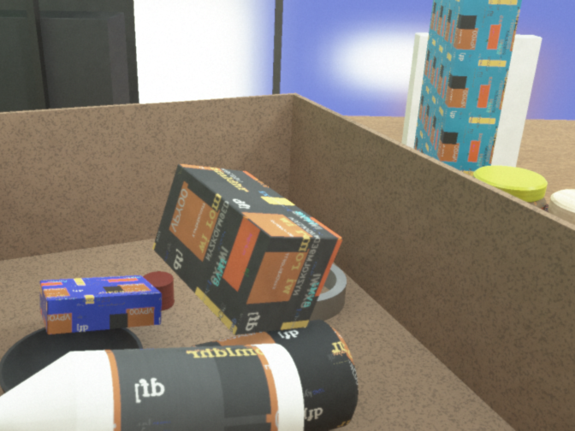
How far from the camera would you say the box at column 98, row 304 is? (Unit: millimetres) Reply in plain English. From the lens, the box at column 98, row 304 is about 469 millimetres away.
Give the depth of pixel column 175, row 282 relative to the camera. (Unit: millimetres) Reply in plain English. In this image, the depth of pixel column 175, row 282 is roughly 630 millimetres.
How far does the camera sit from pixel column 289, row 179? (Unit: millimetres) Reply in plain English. Seen from the camera, pixel column 289, row 179 lies at a depth of 772 millimetres.
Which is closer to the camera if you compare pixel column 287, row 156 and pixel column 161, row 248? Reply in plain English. Between pixel column 287, row 156 and pixel column 161, row 248, the one closer to the camera is pixel column 161, row 248.
